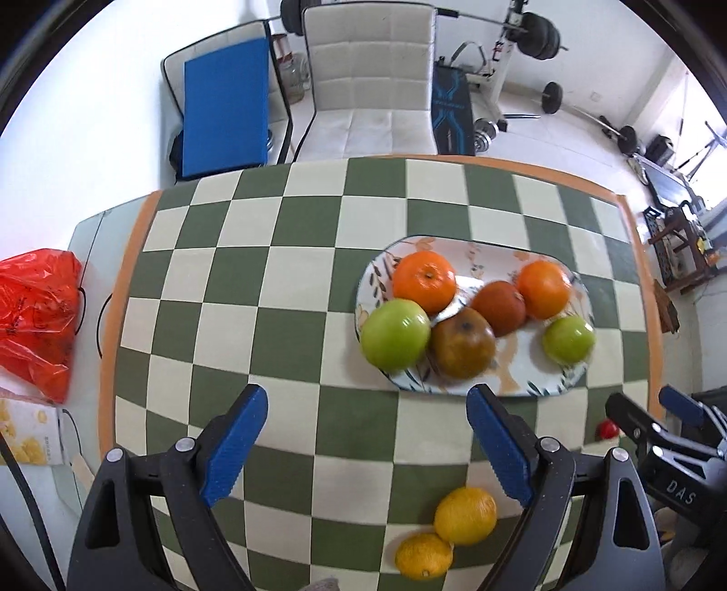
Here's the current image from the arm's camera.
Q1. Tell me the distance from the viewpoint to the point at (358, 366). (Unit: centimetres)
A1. 28 cm

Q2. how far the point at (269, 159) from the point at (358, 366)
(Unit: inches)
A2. 30 in

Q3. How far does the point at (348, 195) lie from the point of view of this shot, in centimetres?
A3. 33 cm

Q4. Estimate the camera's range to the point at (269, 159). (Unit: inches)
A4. 29 in

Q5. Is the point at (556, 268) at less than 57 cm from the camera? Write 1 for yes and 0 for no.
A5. 1

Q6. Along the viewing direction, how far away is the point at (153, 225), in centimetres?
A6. 34 cm

